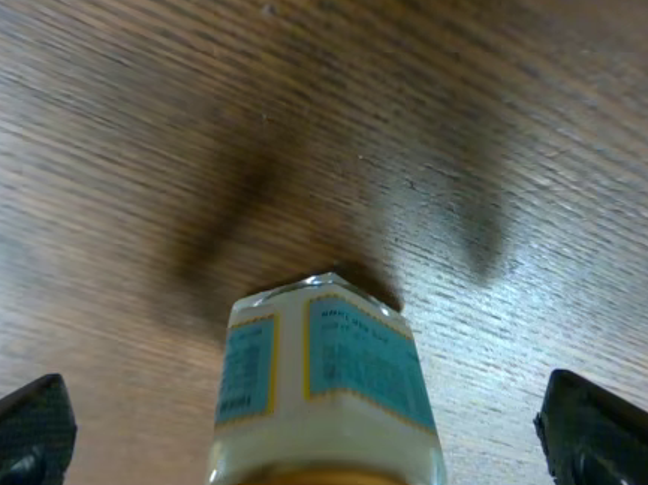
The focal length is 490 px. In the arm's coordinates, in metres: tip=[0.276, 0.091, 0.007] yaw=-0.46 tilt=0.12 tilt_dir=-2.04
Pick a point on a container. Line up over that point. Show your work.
Container: at (325, 430)
Going straight down, the gripper lands at: (308, 327)
Error right in the picture ≈ 0.003 m
Error up in the picture ≈ 0.016 m, ignoring height (the point only appears below the landing spot because of the viewpoint)
Picture right, in the arm's axes = (cos(yaw), sin(yaw)) = (cos(-0.46), sin(-0.46)) = (0.896, -0.444)
Picture up, in the arm's axes = (-sin(yaw), cos(yaw)) = (0.444, 0.896)
Move = error right × picture right + error up × picture up = 0.003 × (0.896, -0.444) + 0.016 × (0.444, 0.896) = (0.010, 0.013) m
Target = tip + move = (0.276, 0.091) + (0.010, 0.013) = (0.286, 0.104) m
Length of the move = √(0.010² + 0.013²) = 0.016 m
Lined up before moving (within 0.02 m)? 0.016 < 0.02, so yes
